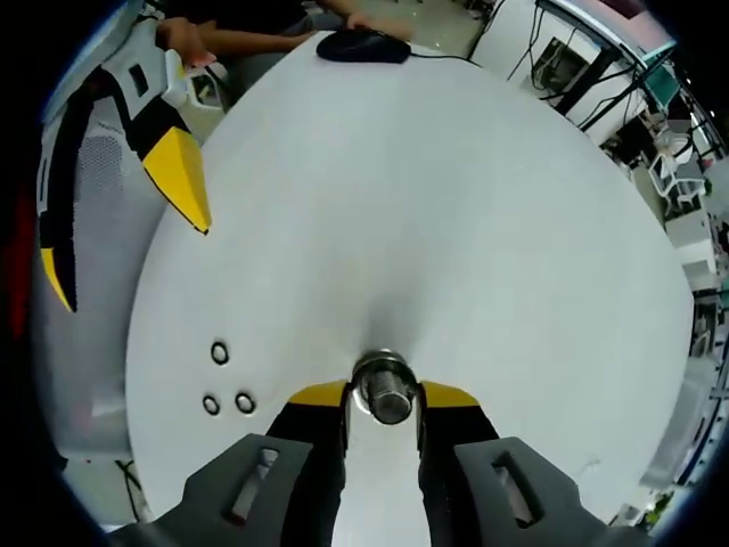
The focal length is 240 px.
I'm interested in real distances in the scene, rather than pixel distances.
[request] dist point <353, 344> to point <447, 272>?
[reply] Somewhere around 3.2 inches.
[request] Quick one: depth of point <392, 456>?
[reply] Its depth is about 5.8 inches.
[request] depth from camera for point <532, 111>
[reply] 7.8 inches or so.
[request] Please compare point <404, 113> and point <353, 344> and say which is nearer to the camera.
[reply] Point <353, 344> is closer.
